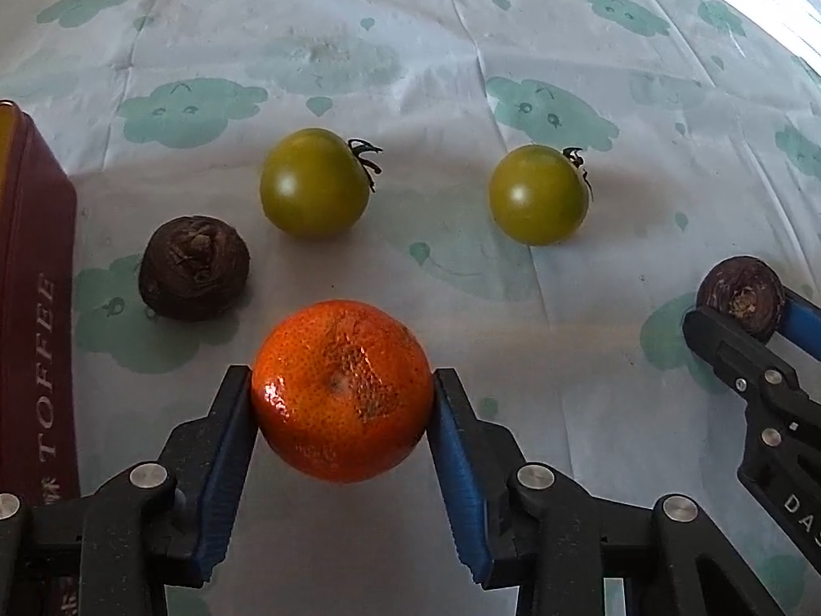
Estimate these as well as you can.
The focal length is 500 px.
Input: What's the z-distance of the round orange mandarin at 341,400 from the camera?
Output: 9.9 cm
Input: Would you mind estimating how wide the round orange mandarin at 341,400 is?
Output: 3.9 cm
